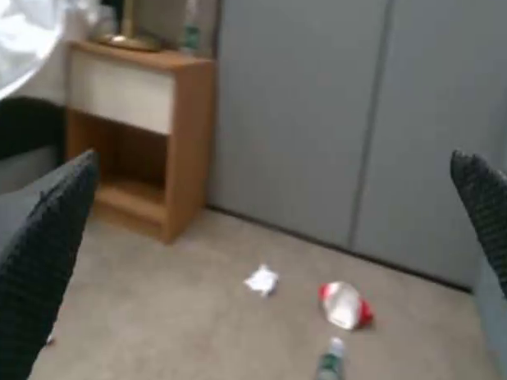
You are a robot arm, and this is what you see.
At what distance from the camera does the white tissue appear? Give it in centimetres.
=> 115.3cm
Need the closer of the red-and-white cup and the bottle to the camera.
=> the bottle
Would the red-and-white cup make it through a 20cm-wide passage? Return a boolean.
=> true
